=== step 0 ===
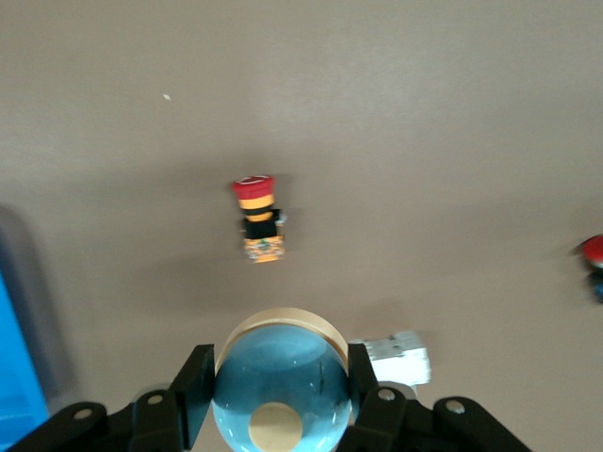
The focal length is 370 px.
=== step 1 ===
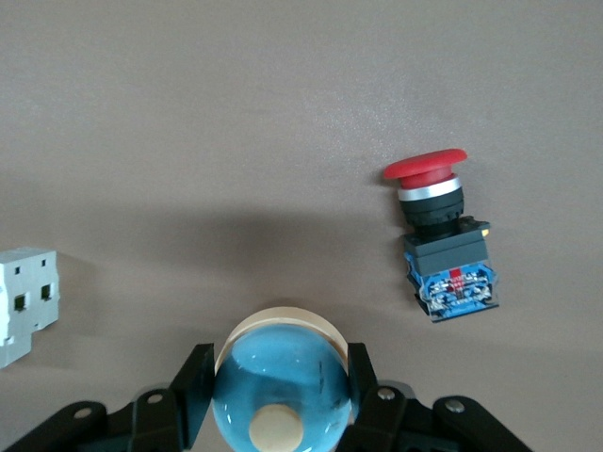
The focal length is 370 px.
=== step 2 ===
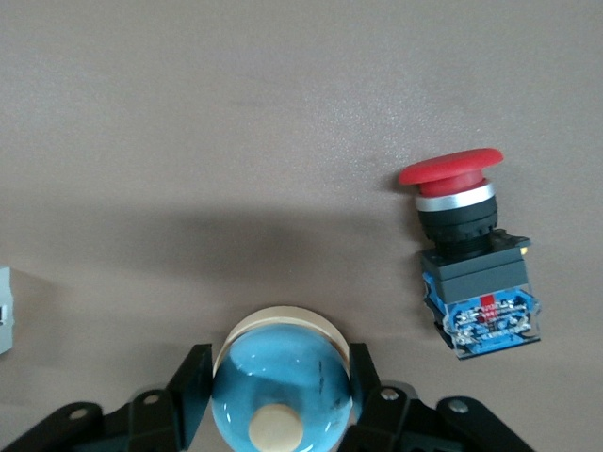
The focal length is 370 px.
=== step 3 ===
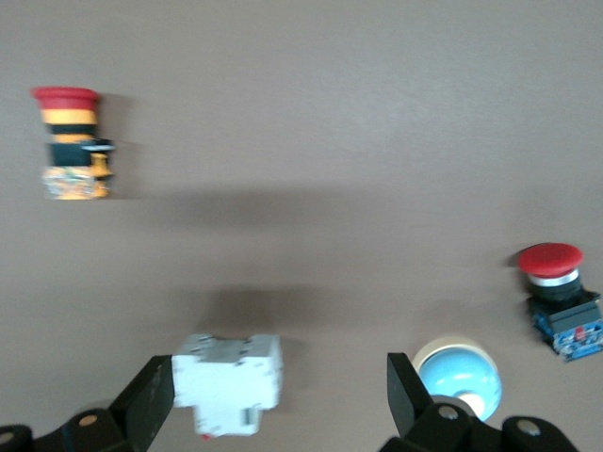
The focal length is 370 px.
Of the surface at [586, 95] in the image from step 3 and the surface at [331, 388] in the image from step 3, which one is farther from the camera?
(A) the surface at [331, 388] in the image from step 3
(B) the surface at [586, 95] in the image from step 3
(A) the surface at [331, 388] in the image from step 3
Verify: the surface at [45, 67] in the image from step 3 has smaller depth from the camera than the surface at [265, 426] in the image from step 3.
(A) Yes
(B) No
(A) Yes
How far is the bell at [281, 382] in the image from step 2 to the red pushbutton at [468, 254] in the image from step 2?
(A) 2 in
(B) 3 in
(B) 3 in
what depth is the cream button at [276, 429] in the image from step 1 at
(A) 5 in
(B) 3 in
(A) 5 in
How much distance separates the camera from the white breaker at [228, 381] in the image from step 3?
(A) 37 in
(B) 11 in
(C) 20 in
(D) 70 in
(B) 11 in
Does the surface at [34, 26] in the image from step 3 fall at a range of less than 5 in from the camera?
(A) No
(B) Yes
(A) No
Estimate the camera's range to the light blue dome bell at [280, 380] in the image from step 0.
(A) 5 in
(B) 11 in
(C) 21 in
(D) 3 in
(A) 5 in
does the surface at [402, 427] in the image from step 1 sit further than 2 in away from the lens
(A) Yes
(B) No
(A) Yes
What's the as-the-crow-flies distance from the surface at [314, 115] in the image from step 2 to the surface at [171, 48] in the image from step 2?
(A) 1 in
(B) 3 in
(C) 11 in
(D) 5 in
(B) 3 in
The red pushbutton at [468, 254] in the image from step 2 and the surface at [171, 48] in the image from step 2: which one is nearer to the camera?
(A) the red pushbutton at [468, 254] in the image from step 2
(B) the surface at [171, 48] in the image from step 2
(A) the red pushbutton at [468, 254] in the image from step 2
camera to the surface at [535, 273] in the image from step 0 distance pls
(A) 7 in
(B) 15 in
(B) 15 in
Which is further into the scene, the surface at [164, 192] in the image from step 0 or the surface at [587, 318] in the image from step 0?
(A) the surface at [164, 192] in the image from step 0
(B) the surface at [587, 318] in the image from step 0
(B) the surface at [587, 318] in the image from step 0
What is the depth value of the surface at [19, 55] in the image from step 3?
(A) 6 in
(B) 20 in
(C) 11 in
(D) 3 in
(C) 11 in
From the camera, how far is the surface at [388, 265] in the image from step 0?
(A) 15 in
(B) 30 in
(A) 15 in
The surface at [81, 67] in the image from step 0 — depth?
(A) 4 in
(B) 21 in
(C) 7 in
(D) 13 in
(D) 13 in
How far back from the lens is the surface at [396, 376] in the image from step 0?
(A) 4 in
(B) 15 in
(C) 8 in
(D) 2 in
(B) 15 in
